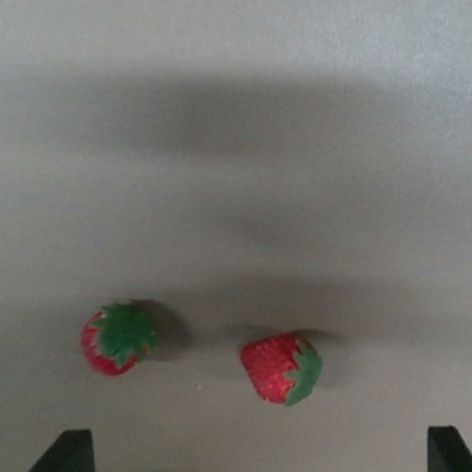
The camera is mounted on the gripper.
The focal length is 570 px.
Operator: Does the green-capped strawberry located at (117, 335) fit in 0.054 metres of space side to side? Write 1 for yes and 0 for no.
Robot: 1
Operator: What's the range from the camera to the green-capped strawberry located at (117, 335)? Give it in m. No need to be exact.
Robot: 0.26
